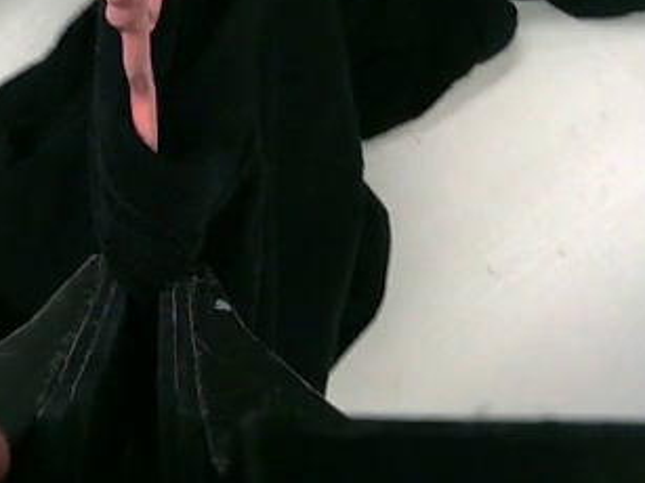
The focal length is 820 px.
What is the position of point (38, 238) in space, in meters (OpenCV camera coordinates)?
(-0.139, -0.001, 0.389)

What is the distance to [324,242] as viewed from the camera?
322 millimetres

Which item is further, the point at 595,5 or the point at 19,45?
the point at 595,5

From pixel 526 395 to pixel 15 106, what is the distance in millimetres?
291

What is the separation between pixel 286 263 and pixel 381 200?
12.3 cm

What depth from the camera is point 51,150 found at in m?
0.393

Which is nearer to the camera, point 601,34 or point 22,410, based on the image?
point 22,410

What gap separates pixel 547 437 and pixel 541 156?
410 millimetres

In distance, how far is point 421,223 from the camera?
1.387 feet

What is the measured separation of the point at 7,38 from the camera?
39.4 centimetres

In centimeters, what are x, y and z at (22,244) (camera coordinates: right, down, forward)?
(-14.7, 0.2, 38.6)

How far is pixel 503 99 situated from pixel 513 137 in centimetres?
2.0

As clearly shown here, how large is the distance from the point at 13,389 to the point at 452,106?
0.365 meters

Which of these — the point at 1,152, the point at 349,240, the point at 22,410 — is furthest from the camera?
the point at 1,152

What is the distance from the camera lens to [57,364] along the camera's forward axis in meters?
0.090

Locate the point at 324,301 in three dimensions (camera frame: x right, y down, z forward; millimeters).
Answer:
(0, 23, 322)

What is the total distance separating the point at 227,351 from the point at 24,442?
35mm

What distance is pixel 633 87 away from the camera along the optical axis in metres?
0.437

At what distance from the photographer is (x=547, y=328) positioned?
0.431 meters

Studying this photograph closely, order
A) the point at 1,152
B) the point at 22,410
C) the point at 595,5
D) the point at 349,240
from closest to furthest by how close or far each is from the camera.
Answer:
the point at 22,410 < the point at 349,240 < the point at 1,152 < the point at 595,5

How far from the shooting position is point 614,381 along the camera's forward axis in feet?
1.429

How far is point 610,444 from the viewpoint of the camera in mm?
36

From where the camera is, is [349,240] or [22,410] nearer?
[22,410]
